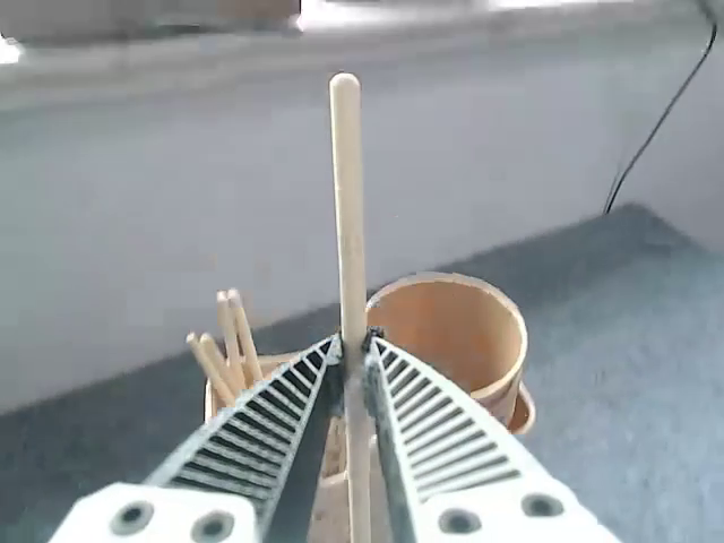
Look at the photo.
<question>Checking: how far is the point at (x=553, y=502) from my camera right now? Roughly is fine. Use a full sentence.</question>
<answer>From the lens, the point at (x=553, y=502) is about 8 centimeters away.</answer>
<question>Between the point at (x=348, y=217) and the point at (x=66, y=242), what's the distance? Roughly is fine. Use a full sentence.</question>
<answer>The point at (x=348, y=217) and the point at (x=66, y=242) sit about 35 centimeters from each other.</answer>
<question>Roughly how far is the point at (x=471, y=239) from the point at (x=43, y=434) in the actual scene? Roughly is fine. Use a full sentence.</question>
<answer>The 3D distance between the point at (x=471, y=239) and the point at (x=43, y=434) comes to 46 centimeters.</answer>
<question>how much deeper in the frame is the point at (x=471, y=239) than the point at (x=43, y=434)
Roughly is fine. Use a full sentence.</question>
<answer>Measured from the camera, the point at (x=471, y=239) sits behind the point at (x=43, y=434) by 18 centimeters.</answer>
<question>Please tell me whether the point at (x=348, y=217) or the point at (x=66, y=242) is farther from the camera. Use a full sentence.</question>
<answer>Seen from the camera, of the point at (x=348, y=217) and the point at (x=66, y=242) the further one is the point at (x=66, y=242).</answer>
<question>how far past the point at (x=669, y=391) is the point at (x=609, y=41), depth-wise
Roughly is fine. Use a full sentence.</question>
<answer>From the camera, the point at (x=609, y=41) is more distant than the point at (x=669, y=391) by 10 centimeters.</answer>
